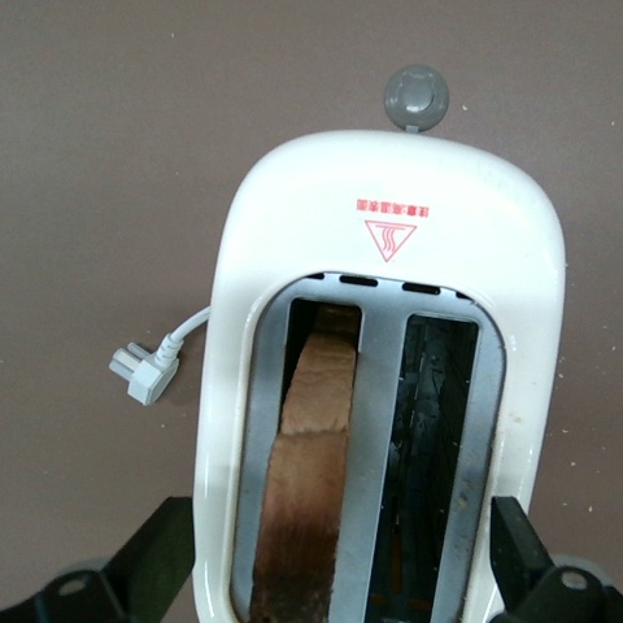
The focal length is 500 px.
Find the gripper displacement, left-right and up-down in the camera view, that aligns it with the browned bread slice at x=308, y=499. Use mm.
The in-plane displacement between the gripper axis and the browned bread slice at x=308, y=499 amounts to 5 millimetres to the left and 23 millimetres up.
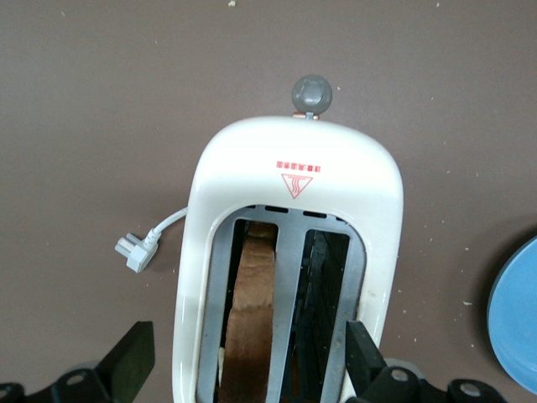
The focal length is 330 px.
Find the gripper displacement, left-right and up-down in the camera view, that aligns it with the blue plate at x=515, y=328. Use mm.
The in-plane displacement between the gripper axis and the blue plate at x=515, y=328 amounts to 270 millimetres to the right and 85 millimetres down.
